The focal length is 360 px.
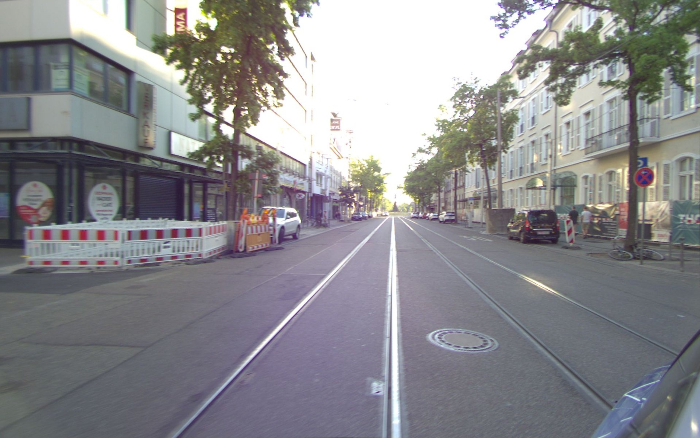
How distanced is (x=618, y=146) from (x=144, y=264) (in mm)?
22860

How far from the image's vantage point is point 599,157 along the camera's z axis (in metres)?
22.4

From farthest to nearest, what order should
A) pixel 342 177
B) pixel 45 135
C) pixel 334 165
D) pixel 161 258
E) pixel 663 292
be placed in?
pixel 342 177 > pixel 334 165 > pixel 45 135 > pixel 161 258 > pixel 663 292

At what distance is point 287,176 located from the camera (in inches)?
1375

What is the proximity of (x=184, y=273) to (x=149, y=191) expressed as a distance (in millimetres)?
9340

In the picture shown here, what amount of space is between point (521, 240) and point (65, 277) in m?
19.9

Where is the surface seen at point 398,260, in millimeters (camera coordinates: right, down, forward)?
(1597, 1313, 10897)

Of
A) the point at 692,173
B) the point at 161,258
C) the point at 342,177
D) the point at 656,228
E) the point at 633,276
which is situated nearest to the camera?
the point at 633,276

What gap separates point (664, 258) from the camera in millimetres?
11772

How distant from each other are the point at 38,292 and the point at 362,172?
209 ft

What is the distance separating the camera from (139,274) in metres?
8.90

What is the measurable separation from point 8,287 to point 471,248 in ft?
46.5

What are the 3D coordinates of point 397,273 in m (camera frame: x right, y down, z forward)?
(1.22, 1.33, 8.49)

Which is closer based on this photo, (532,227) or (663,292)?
(663,292)

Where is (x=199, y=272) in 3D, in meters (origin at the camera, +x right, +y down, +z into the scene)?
(-3.56, 1.35, 8.83)

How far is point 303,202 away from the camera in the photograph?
43.3 m

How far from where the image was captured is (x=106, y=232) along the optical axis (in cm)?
921

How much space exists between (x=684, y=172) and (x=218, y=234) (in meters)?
19.9

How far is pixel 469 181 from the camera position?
60.6 metres

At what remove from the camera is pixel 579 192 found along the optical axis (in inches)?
976

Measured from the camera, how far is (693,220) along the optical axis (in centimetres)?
1454

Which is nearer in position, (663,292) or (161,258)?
(663,292)

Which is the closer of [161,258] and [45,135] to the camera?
[161,258]
